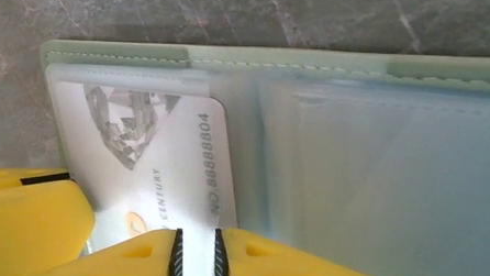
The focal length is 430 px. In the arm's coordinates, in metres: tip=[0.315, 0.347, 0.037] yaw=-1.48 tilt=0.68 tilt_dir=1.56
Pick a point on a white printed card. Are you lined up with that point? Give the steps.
White printed card: pixel (162, 144)
Spot straight below the gripper: (231, 217)
Gap right in the image ≈ -0.021 m
Gap up in the image ≈ 0.013 m
Image right, in the arm's axes = (cos(yaw), sin(yaw)) = (cos(-1.48), sin(-1.48)) = (0.091, -0.996)
Image up, in the arm's axes = (-sin(yaw), cos(yaw)) = (0.996, 0.091)
Move = gap right × image right + gap up × image up = -0.021 × (0.091, -0.996) + 0.013 × (0.996, 0.091) = (0.011, 0.022) m
Target = tip + move = (0.315, 0.347) + (0.011, 0.022) = (0.326, 0.369) m
Distance to move = √(0.011² + 0.022²) = 0.025 m
Lined up (within 0.02 m)? 0.025 ≥ 0.02, so no
